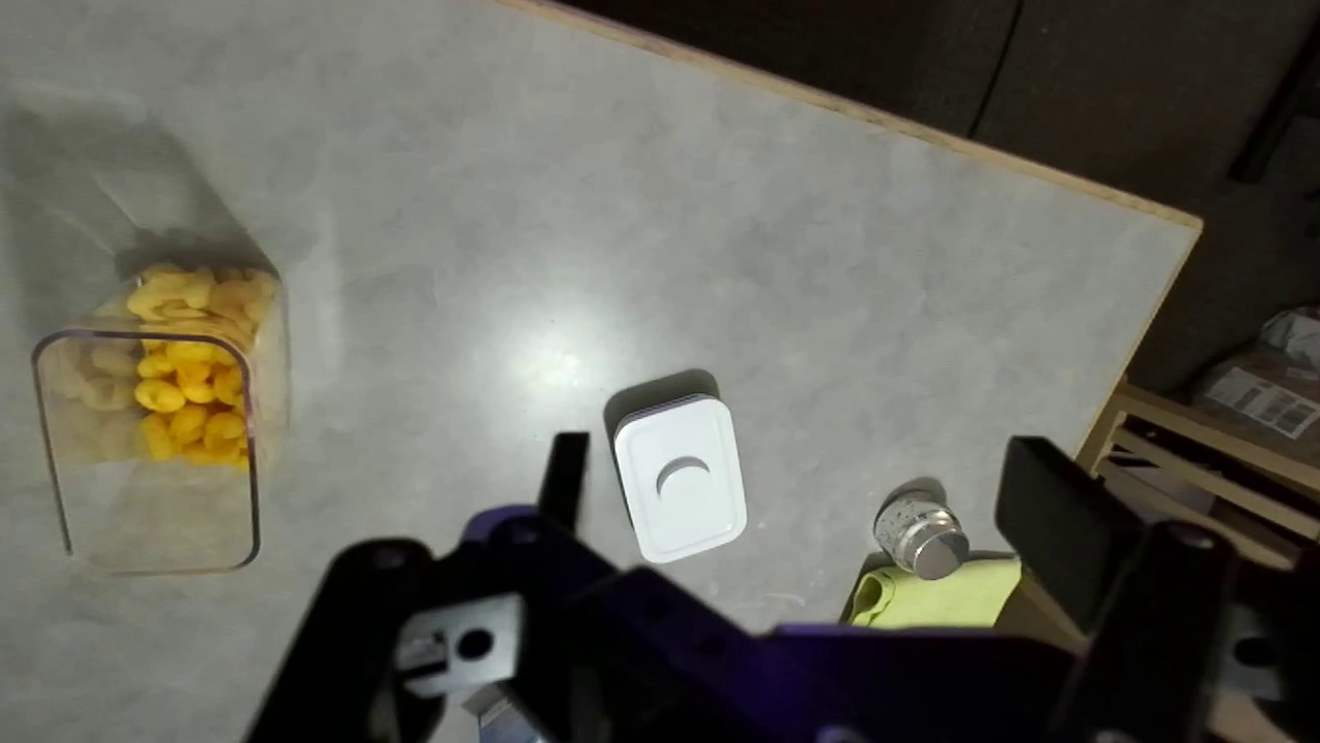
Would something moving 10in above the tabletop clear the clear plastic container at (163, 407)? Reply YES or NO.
YES
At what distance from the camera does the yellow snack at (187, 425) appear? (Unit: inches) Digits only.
21
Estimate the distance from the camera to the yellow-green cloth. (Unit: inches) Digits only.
34
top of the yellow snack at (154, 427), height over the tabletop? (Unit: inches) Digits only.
2
